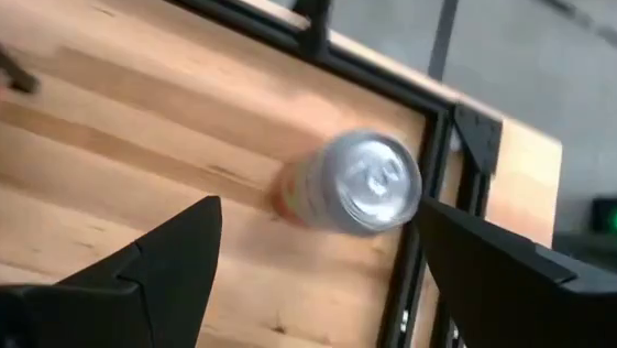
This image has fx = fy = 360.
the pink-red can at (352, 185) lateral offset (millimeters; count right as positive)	+21
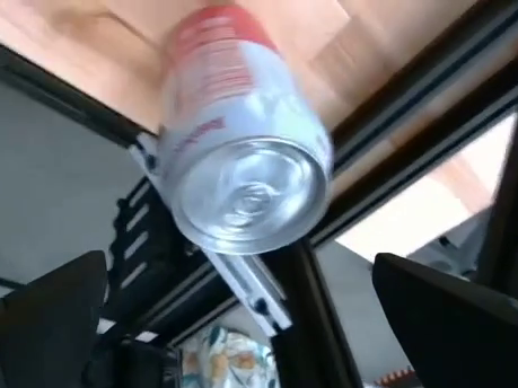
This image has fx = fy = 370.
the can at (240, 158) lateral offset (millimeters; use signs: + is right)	-2
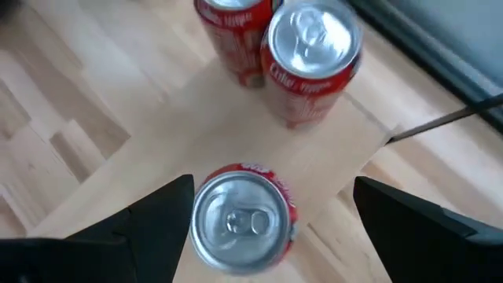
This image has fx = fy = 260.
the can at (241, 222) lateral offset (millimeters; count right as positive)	-18
